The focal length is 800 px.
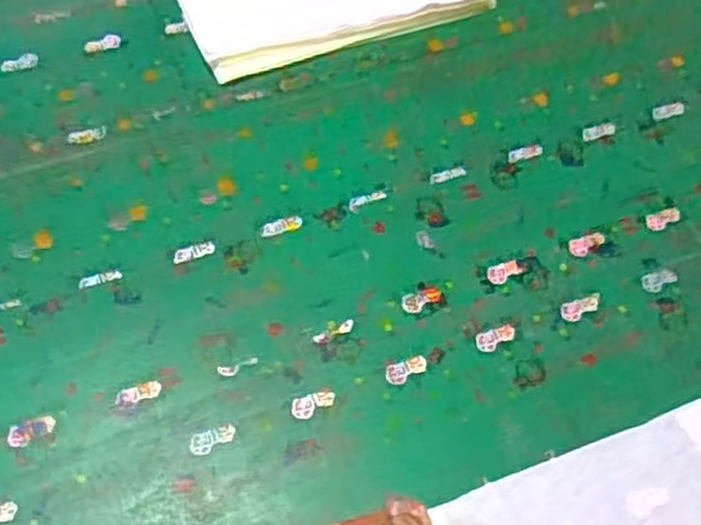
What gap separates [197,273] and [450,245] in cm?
20.5

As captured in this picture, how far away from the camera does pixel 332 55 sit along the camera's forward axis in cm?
76.1

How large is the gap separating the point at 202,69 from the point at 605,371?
0.432 metres

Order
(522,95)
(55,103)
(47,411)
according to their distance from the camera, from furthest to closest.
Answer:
(522,95) → (55,103) → (47,411)

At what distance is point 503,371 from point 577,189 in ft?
0.638

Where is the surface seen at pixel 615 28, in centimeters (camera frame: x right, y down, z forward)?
(25.3, -22.4, 82.3)

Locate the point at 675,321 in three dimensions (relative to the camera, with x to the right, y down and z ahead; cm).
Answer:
(25.0, 4.7, 64.3)

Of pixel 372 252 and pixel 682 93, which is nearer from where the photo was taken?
pixel 372 252

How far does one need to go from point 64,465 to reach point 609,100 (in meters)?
0.569

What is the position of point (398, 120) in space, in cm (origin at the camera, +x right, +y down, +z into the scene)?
(4.0, -12.4, 72.7)

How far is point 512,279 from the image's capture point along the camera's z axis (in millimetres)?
651

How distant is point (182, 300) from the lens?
60.9cm

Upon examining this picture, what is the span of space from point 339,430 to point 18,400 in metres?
0.230

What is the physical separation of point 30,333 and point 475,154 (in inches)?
15.73

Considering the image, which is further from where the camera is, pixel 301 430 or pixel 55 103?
pixel 55 103

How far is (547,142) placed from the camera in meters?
0.734

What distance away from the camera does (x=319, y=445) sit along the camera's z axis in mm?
560

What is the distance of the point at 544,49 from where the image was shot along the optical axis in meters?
0.792

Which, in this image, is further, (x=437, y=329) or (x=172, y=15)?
(x=172, y=15)

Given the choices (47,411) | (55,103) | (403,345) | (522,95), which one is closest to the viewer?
(47,411)

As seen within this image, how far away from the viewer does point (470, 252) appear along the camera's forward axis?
662 mm

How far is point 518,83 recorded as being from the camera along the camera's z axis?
76.8 centimetres

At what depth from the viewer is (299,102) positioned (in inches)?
28.56
